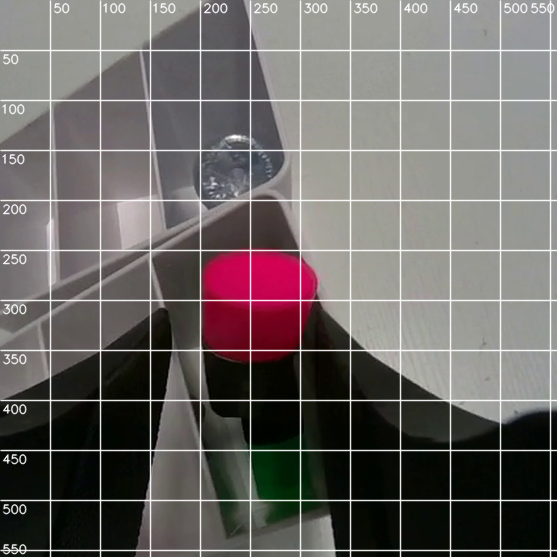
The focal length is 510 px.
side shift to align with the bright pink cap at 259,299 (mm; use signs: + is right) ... 6
